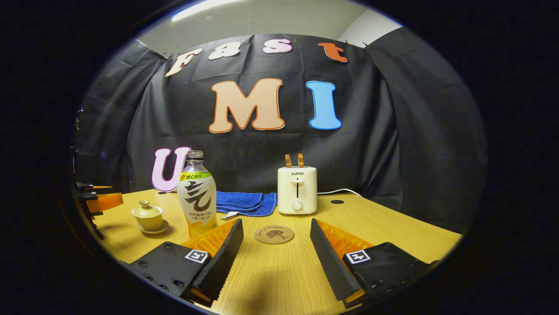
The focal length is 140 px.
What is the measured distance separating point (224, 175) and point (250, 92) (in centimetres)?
52.7

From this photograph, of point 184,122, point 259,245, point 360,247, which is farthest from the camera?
point 184,122

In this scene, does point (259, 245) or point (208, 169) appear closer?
point (259, 245)

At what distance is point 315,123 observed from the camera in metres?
0.694

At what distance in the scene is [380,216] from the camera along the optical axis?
0.322m

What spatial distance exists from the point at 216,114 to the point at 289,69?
1.724 ft

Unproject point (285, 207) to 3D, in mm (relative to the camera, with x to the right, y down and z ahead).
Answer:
(20, 162, 416)

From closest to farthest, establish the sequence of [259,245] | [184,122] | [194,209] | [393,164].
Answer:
1. [194,209]
2. [259,245]
3. [393,164]
4. [184,122]

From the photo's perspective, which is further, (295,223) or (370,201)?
(370,201)

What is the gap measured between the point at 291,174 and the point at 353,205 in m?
0.300

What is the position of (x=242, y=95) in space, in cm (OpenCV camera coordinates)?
(-20.2, -40.3, 67.0)

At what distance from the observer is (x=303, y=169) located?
41.1 cm

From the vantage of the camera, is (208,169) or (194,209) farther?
(208,169)

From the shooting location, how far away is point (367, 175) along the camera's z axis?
62.7 centimetres

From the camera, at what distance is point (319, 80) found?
2.252 ft

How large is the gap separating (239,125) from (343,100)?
60.2 centimetres

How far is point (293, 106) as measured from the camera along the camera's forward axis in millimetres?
689

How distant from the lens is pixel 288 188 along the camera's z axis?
414 mm

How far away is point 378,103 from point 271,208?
2.870ft

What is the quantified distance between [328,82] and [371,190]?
75.2cm

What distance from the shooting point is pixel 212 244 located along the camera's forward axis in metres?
0.085

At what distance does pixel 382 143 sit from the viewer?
1.991 ft

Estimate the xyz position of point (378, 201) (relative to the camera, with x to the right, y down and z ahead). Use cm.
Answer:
(53.6, 24.9, 59.0)
